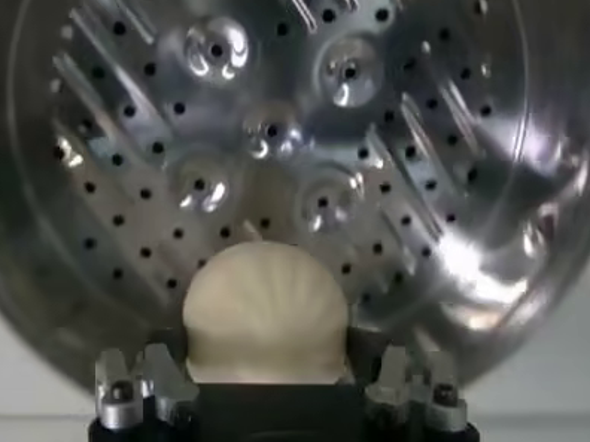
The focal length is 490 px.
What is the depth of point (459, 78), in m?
0.264
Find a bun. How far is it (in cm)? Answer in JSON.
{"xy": [262, 311], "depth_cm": 21.8}
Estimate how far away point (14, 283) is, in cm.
22.1
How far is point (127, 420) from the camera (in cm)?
14.3
